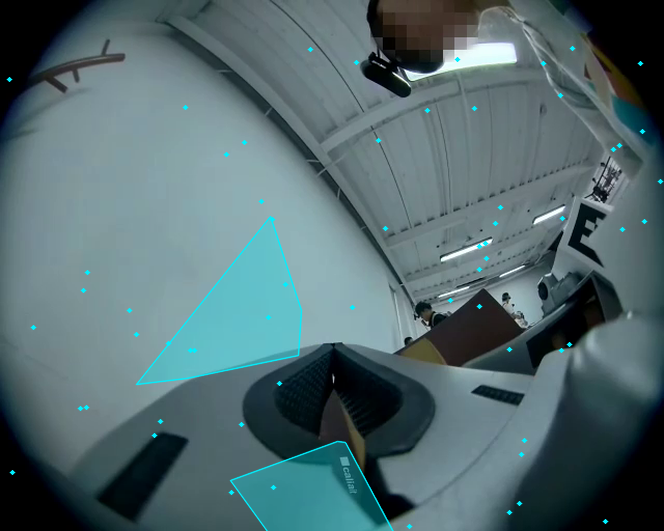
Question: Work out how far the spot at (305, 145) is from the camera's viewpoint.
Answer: I'd say 1.31 m.

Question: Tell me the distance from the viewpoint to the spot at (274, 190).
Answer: It's roughly 0.79 m from the lens.

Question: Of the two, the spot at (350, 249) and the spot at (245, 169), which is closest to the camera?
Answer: The spot at (245, 169) sits closer.

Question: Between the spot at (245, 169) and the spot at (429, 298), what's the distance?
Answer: 5.98 m or so.

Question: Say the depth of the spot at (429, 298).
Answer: I'd say 4.93 m.

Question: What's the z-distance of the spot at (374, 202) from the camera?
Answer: 2.02 m from the camera.

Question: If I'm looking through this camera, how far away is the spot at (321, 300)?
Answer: Approximately 0.83 m.

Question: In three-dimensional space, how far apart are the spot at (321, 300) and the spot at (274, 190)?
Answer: Just about 0.66 m.

